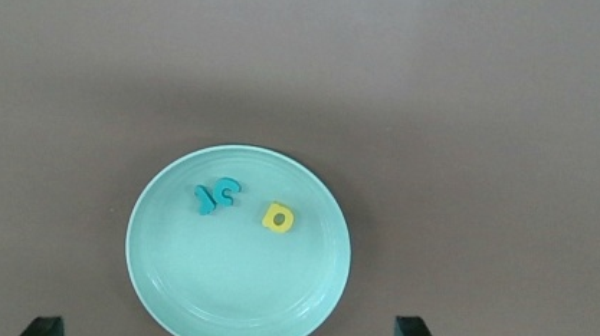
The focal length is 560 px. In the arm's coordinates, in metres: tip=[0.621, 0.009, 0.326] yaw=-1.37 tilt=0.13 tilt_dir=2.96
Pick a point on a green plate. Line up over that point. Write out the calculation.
Green plate: pixel (234, 292)
Going straight down, the gripper lands at: (273, 108)
Error right in the picture: about -0.040 m
Error up in the picture: about -0.170 m
Picture right, in the arm's axes = (cos(yaw), sin(yaw)) = (cos(-1.37), sin(-1.37)) = (0.199, -0.980)
Picture up, in the arm's axes = (-sin(yaw), cos(yaw)) = (0.980, 0.199)
Move = error right * picture right + error up * picture up = -0.040 * (0.199, -0.980) + (-0.170) * (0.980, 0.199) = (-0.175, 0.005) m
Goal = tip + move = (0.621, 0.009) + (-0.175, 0.005) = (0.446, 0.014) m
Distance to move = sqrt((-0.175)^2 + 0.005^2) = 0.175 m
Already lined up (within 0.02 m)? 0.175 >= 0.02, so no
